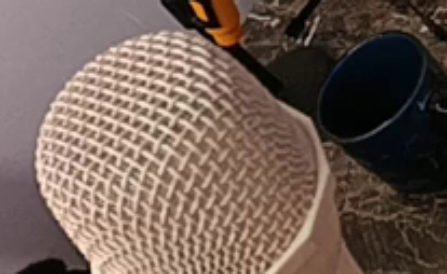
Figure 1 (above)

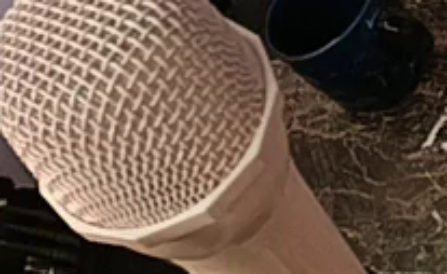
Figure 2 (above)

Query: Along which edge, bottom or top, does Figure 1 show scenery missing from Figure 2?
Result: top
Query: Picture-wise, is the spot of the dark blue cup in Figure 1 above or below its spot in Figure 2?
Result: below
